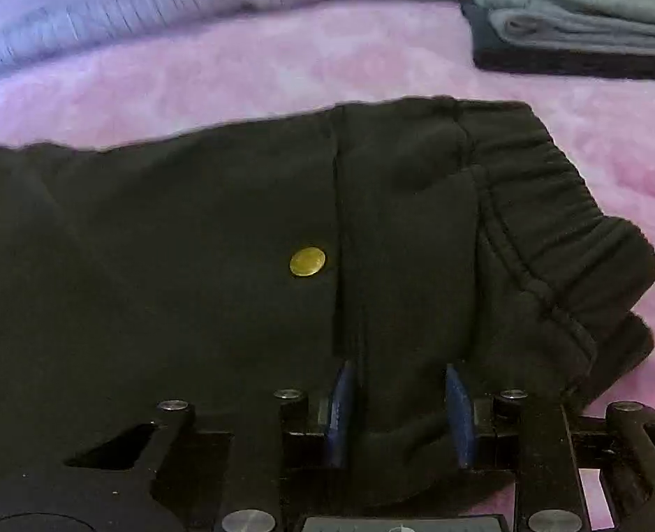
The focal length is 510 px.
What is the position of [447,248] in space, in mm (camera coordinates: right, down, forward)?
(35, -5, 151)

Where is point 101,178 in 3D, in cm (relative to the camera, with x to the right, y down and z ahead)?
(-9.4, -3.5, 19.9)

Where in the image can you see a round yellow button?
(306, 262)

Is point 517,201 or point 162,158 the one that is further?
point 162,158

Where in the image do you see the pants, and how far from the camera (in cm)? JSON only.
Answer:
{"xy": [123, 254], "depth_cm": 19.3}

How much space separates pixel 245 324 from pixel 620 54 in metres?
0.51

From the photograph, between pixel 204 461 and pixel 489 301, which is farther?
pixel 489 301

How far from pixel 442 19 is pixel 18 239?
60.0 cm

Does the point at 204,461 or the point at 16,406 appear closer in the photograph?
the point at 204,461

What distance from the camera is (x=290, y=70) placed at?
0.47 meters

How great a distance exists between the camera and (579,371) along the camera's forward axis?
12.6cm

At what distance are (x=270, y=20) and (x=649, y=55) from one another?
0.48 m

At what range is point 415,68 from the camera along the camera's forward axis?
1.530ft

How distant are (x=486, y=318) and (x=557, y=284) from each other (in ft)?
0.07

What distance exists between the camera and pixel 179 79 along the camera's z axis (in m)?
0.48

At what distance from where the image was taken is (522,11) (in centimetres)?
47.2

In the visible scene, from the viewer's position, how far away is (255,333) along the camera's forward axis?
5.85 inches

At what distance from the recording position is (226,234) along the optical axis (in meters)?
0.19

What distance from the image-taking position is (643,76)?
1.524 feet
